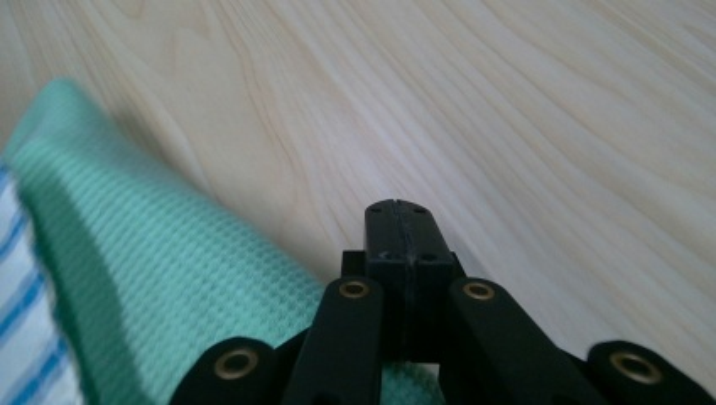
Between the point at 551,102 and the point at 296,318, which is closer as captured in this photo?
the point at 296,318

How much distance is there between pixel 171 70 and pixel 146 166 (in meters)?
0.057

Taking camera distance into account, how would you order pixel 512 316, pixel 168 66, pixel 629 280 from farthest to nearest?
pixel 168 66, pixel 629 280, pixel 512 316

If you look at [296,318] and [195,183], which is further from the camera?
[195,183]

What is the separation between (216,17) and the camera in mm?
162

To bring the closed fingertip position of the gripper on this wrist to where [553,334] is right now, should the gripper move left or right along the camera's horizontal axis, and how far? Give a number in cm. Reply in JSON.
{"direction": "right", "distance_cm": 4.8}

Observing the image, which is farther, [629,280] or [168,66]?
[168,66]

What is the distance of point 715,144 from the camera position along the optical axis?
0.126 meters

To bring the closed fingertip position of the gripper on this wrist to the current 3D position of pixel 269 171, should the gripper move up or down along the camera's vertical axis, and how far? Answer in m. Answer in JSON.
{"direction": "up", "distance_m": 0.020}

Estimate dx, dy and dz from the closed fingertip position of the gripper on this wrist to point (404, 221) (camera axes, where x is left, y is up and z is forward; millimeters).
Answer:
(-3, 4, -23)

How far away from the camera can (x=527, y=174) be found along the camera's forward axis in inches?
4.95

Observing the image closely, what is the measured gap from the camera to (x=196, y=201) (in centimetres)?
10.6

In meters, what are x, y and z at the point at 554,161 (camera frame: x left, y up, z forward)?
(-0.069, 0.015, 0.127)

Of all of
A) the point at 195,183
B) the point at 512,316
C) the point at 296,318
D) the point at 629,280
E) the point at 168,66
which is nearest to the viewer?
the point at 512,316

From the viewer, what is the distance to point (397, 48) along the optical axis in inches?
5.90

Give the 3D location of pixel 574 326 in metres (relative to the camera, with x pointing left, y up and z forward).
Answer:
(-0.064, -0.036, 0.107)

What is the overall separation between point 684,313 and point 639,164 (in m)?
0.049

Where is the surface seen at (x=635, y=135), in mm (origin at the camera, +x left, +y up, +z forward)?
(-99, 24, 129)

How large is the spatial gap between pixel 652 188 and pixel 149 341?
15.8cm

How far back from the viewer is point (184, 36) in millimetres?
159

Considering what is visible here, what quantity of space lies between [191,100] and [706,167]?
0.188 metres

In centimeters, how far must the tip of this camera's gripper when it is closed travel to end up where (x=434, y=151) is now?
3.8

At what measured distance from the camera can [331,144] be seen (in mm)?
134

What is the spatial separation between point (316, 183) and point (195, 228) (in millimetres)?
45

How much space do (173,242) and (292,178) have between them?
0.153 ft

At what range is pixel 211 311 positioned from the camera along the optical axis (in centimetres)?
8.9

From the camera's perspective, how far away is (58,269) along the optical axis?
99mm
